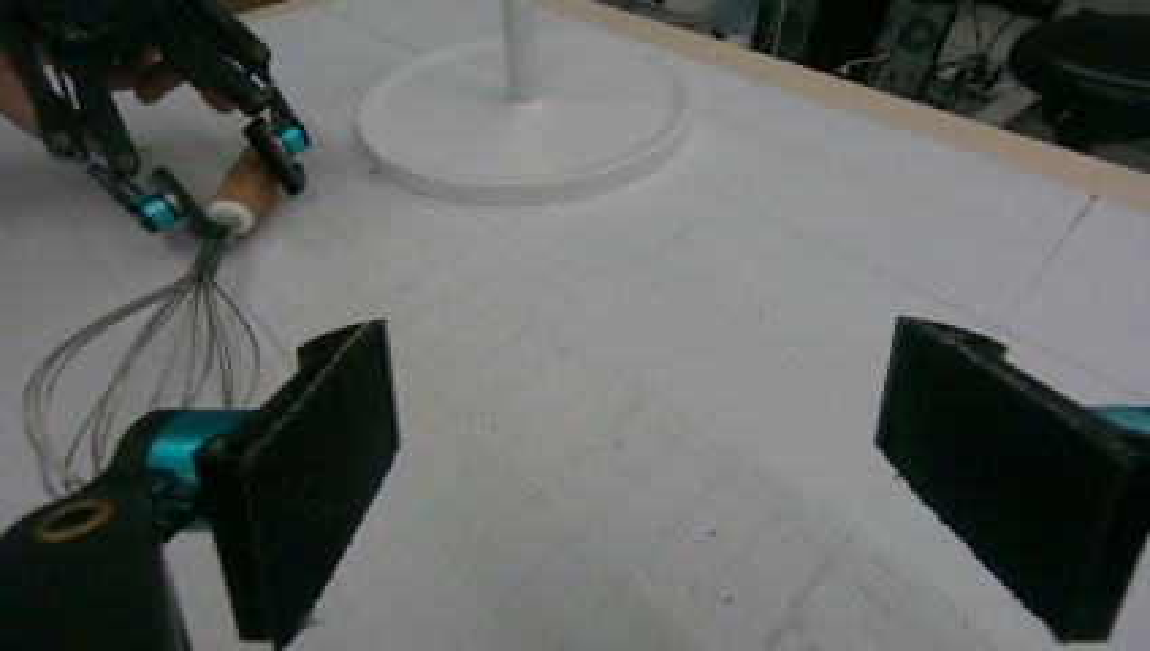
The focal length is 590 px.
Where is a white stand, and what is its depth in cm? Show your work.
Location: (505, 123)
Edge pixels: (364, 101), (687, 101)
Size in pixels = 687 - 364 = 323 px
Physical size: about 20.2 cm
Distance = focal length * physical size / size in pixels = 590 * 20.2 / 323 = 36.9 cm
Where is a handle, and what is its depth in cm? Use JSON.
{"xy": [245, 193], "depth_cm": 28.3}
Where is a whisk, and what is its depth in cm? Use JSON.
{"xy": [210, 364], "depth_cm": 23.3}
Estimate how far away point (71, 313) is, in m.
0.258
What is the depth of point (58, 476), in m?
0.200
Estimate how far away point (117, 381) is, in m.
0.229
